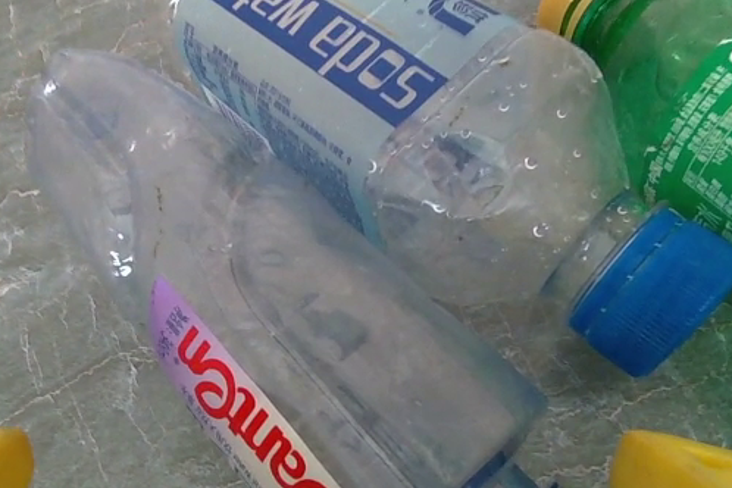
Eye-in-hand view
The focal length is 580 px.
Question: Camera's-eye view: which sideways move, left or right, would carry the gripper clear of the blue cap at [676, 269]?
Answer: Left

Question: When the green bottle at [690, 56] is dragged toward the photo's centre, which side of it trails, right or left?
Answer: Right

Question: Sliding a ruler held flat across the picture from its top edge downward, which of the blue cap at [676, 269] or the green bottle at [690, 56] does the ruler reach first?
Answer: The green bottle

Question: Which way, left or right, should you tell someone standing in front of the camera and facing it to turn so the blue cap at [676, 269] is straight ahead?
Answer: Left

